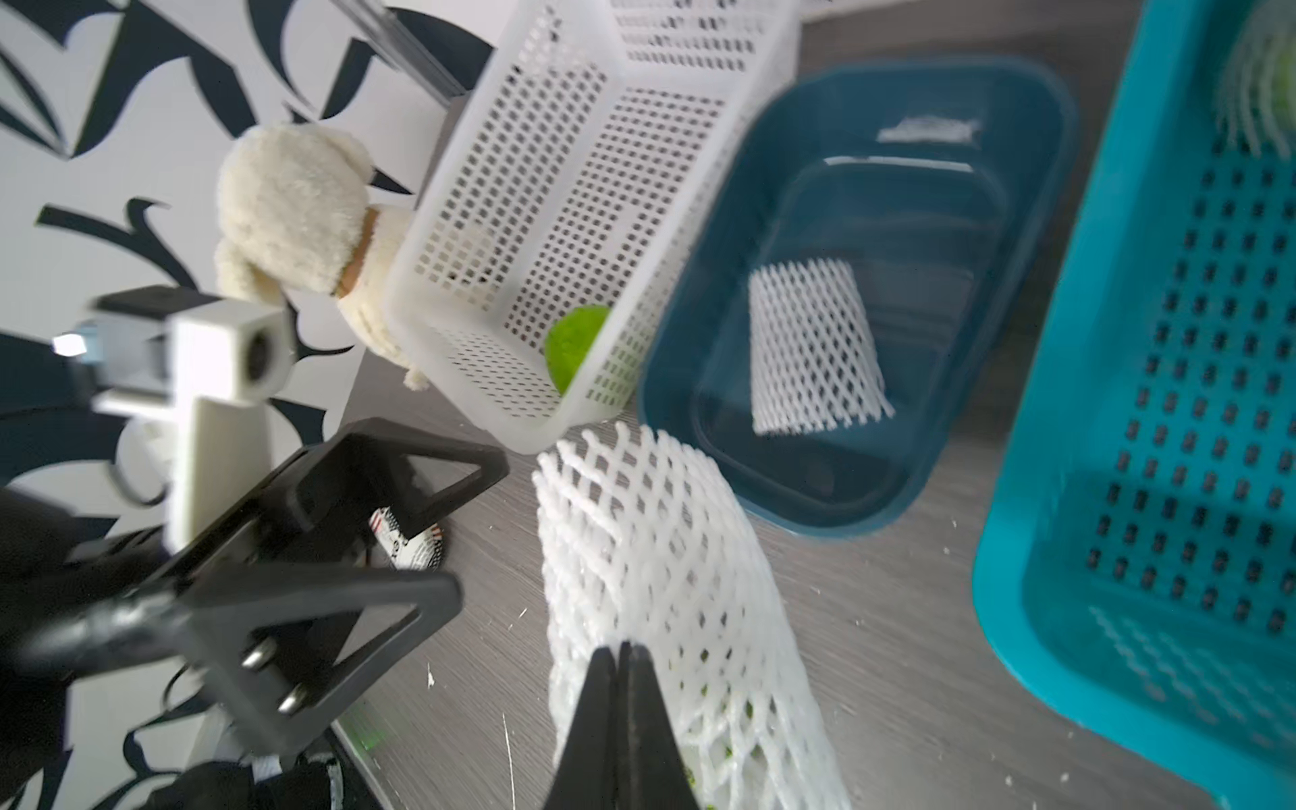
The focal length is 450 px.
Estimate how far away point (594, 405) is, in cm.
27.6
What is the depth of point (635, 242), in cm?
40.4
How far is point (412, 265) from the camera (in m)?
0.407
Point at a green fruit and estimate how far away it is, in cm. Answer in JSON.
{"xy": [569, 341], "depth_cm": 32.7}
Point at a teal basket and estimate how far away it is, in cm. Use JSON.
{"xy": [1136, 575], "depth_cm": 20.3}
